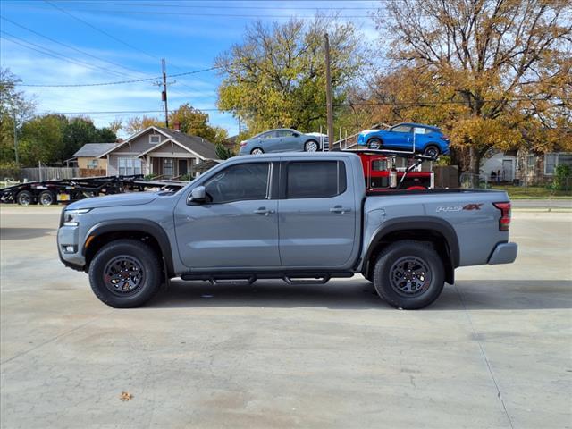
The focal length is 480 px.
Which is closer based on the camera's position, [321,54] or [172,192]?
[172,192]

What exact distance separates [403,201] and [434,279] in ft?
3.35

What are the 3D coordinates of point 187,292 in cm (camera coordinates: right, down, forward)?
(-143, 114, 692)

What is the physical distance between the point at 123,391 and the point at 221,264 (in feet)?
7.73

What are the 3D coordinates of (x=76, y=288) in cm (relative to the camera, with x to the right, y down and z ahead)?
(-321, 113, 729)

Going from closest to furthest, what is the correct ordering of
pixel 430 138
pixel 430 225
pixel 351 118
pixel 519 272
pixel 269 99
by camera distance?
pixel 430 225 < pixel 519 272 < pixel 430 138 < pixel 269 99 < pixel 351 118

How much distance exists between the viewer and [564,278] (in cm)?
775

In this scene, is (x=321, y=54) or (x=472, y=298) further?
(x=321, y=54)

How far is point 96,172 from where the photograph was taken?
55125 mm

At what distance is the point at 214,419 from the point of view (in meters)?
3.30

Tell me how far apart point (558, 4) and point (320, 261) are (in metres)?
30.9

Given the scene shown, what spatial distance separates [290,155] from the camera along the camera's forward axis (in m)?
6.07

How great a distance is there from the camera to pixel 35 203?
85.8 ft

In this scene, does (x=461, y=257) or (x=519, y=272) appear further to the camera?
(x=519, y=272)

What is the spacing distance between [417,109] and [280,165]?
27.7m

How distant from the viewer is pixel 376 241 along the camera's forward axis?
5.75 metres

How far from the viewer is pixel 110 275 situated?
5984 millimetres

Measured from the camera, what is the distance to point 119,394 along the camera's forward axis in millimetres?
3678

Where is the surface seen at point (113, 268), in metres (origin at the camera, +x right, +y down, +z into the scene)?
(-2.16, 0.68, 6.00)

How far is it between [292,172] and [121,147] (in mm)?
45569

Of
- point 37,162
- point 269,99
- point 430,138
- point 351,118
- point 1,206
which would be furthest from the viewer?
point 37,162

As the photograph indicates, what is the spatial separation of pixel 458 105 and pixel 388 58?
228 inches

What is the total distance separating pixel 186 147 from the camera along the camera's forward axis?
43.8 metres
